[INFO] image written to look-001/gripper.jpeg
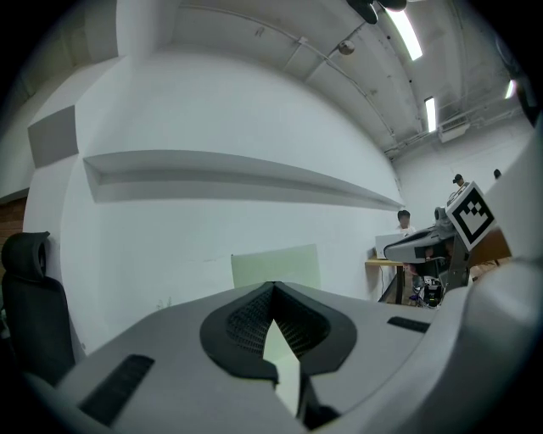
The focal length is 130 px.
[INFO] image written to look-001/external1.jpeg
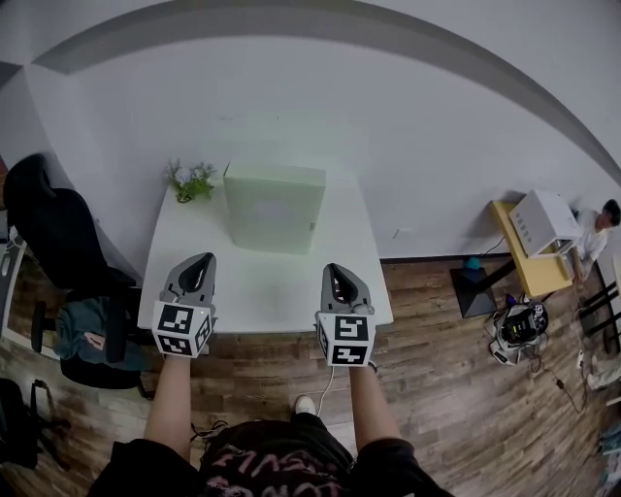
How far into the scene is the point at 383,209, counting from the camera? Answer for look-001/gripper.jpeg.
Roughly 1.894 m.
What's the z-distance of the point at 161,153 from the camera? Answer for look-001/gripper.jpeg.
Roughly 0.384 m.
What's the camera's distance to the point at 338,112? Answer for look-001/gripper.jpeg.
Roughly 1.489 m.
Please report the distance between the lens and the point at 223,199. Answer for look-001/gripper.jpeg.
Roughly 0.614 m.
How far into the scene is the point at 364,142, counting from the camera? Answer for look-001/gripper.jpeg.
Roughly 1.733 m.
